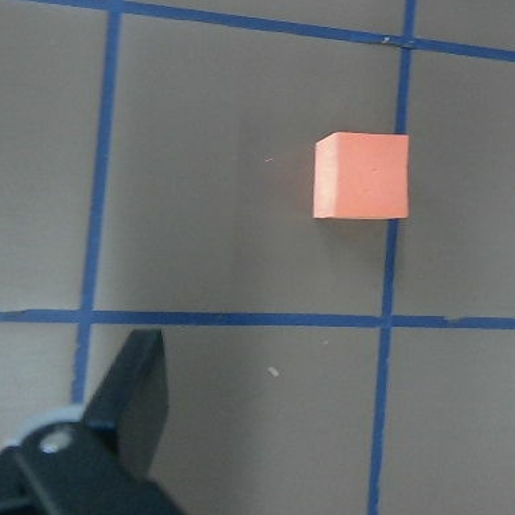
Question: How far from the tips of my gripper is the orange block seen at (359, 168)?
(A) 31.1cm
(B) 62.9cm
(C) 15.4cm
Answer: A

